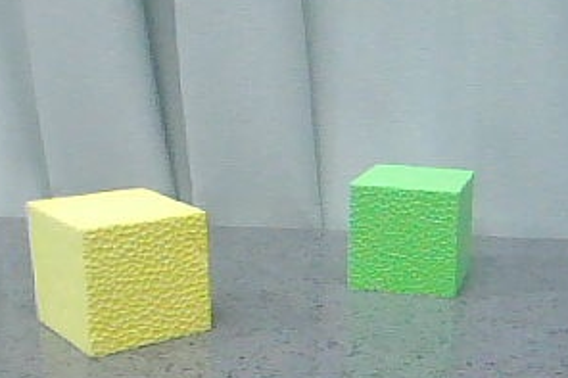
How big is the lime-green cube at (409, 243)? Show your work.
Physical size ≈ 7.2 cm
Edge pixels: (407, 292), (414, 168)
Size in the image = √((414 - 407)² + (292 - 168)²) = 124 px
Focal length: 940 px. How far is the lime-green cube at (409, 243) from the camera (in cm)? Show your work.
Distance from the camera = focal length · physical size / size in the image = 940 · 7.2 / 124 = 54.6 cm
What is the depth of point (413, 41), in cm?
61.4
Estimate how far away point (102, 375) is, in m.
0.407
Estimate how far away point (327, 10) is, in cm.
61.3
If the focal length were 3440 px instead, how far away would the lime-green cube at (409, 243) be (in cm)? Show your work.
Distance from the camera = focal length · physical size / size in the image = 3440 · 7.2 / 124 = 199.7 cm
